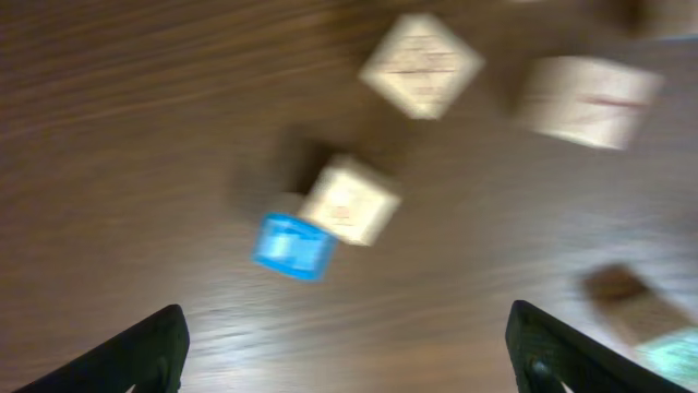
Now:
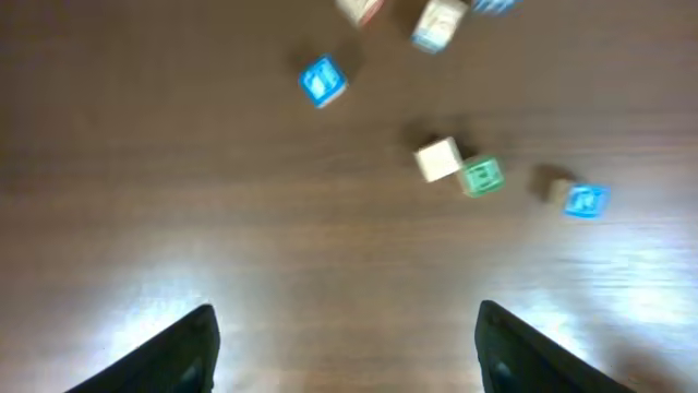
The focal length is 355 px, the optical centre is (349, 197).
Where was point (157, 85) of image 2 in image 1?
[80, 243]
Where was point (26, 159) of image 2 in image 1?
out of view
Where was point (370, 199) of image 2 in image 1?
[441, 361]
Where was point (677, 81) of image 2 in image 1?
out of view
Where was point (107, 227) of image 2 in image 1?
out of view
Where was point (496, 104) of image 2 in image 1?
[655, 200]
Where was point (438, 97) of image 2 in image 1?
[546, 204]
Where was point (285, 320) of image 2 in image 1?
out of view
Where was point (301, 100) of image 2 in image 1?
hidden
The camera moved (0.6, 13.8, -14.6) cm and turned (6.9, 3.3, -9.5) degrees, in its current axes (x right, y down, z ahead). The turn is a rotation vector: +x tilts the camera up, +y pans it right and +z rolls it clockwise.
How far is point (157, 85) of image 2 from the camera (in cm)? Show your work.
In image 1: (80, 243)
Lens distortion: small
Without the rotation = (80, 243) rotated by (-6.9, -3.3, 9.5) degrees = (34, 240)
Parallax in y = 240 − 85 = 155 px
Pixels from centre = 240 − 197 = 43 px
Depth = (focal length × move down − pixels from centre × move ahead) ÷ parallax = (355 × 13.8 − 43 × (-14.6)) ÷ 155 = (4899 − (-627.8)) ÷ 155 = 5526.8 ÷ 155 = 35.7 cm
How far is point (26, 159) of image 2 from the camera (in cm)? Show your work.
In image 1: out of view, so can't triangulate
Estimated depth ≈ 38.1 cm
